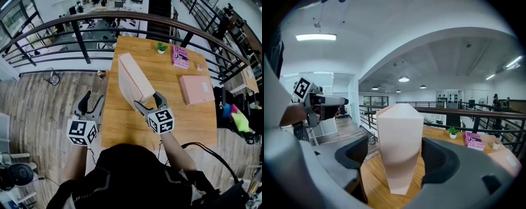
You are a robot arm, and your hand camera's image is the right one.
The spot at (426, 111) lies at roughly 82 centimeters from the camera.
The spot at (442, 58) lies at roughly 243 centimeters from the camera.
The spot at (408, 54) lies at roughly 258 centimeters from the camera.
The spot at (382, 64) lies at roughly 152 centimeters from the camera.
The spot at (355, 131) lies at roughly 215 centimeters from the camera.
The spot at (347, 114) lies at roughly 450 centimeters from the camera.
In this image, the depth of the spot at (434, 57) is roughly 257 centimeters.
